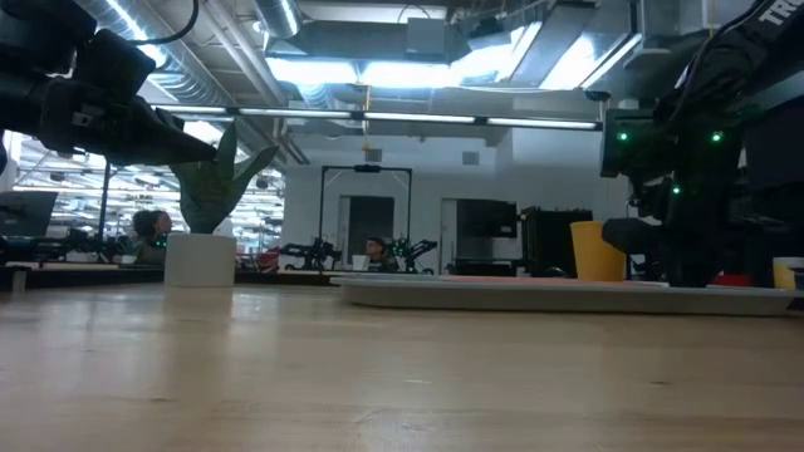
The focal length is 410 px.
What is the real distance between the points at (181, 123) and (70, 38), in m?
0.123
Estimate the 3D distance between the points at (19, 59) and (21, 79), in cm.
3.8
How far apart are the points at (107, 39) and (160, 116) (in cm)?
7.4
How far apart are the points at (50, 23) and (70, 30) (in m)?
0.016
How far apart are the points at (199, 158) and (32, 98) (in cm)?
14.2
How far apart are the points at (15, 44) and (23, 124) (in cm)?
7.0
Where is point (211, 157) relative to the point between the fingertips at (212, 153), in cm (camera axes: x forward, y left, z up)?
-0.3, 0.0, -0.4
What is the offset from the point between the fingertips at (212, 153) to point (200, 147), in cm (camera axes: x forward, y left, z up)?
-0.8, 0.8, 0.5
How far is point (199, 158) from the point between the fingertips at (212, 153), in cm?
1.4
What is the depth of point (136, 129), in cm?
37.9
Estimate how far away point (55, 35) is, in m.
0.382
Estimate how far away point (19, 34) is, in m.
0.366
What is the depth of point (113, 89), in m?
0.389
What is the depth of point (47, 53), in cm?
38.1
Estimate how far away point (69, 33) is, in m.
0.392
